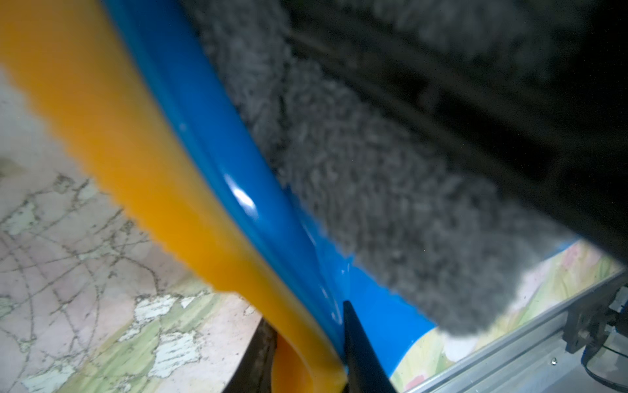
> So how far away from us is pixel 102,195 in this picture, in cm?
about 9.4 cm
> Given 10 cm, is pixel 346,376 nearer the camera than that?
yes
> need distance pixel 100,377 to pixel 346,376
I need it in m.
about 0.132 m
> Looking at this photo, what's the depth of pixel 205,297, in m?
about 0.119 m
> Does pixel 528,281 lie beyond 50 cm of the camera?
no
